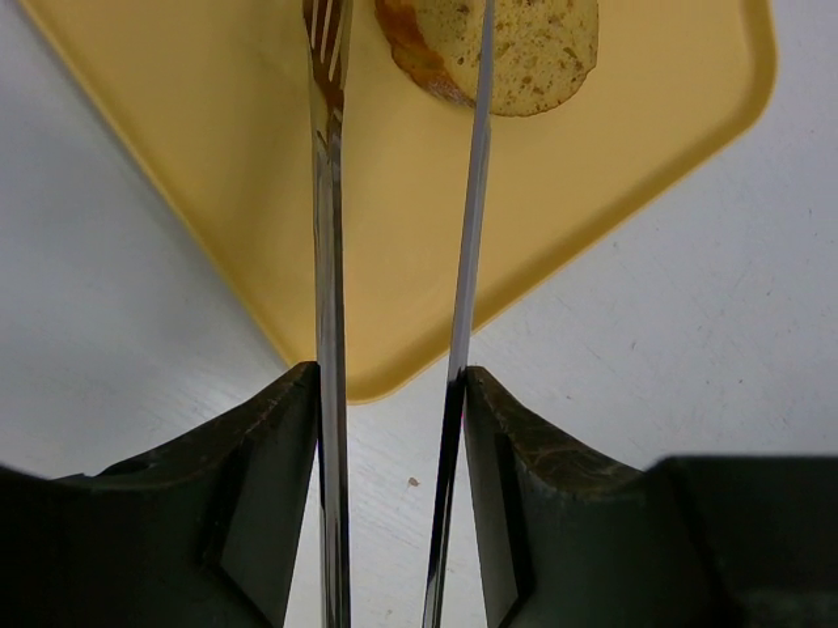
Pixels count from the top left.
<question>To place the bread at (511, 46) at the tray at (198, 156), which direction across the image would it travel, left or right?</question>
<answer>left</answer>
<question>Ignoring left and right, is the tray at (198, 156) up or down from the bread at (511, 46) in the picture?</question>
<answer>down</answer>
